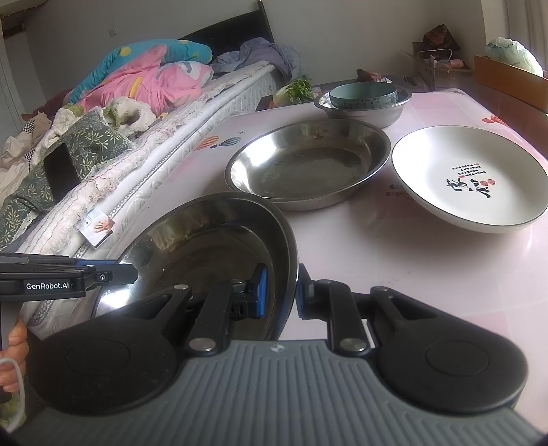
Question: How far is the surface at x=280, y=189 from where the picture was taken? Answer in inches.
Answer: 11.8

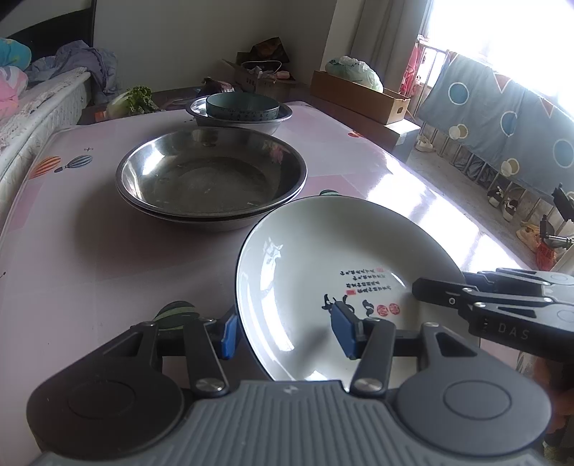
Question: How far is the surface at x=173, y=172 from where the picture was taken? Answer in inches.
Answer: 10.8

